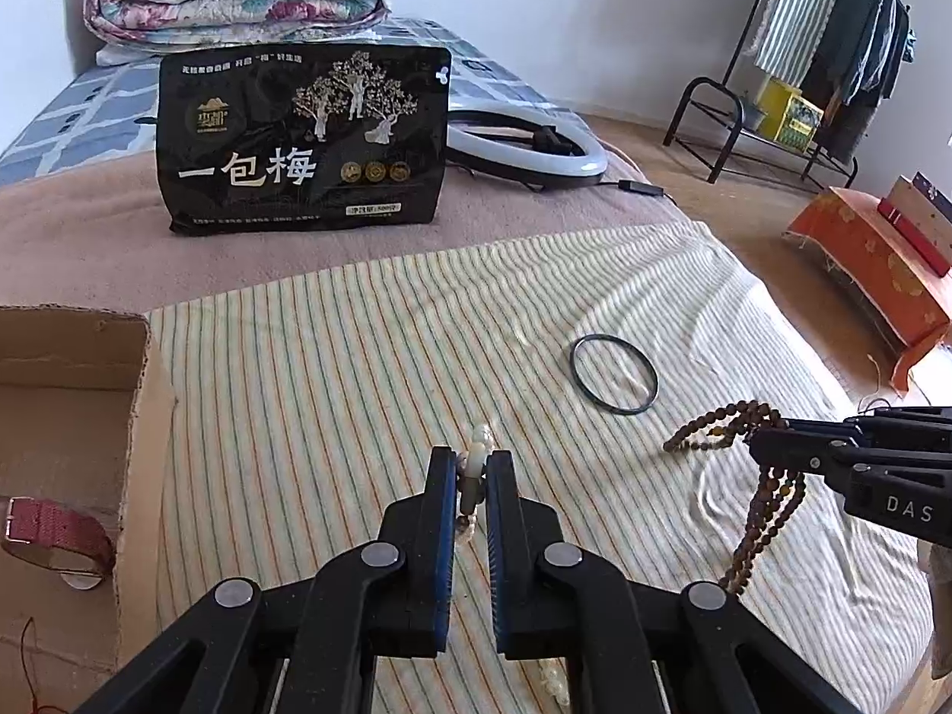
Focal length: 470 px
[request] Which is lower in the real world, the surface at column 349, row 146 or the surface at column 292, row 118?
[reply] surface at column 349, row 146
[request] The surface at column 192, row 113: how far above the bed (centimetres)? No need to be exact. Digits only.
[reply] 10
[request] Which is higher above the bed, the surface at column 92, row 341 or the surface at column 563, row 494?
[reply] surface at column 92, row 341
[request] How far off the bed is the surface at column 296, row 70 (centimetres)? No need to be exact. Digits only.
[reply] 12
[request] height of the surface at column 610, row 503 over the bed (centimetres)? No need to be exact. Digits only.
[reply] 0
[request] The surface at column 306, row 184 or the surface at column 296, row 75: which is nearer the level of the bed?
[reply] surface at column 306, row 184
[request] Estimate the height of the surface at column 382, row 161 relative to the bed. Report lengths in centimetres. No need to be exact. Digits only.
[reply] 5
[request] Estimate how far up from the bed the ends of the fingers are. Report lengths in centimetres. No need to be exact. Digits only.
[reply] 11
